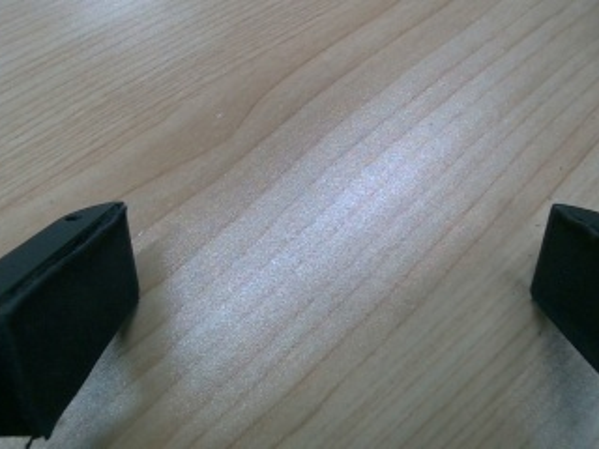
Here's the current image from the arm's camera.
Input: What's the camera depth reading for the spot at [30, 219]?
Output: 107mm
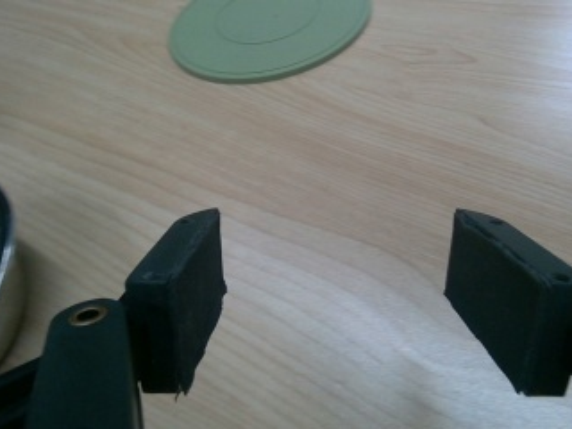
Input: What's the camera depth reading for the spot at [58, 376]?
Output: 56mm
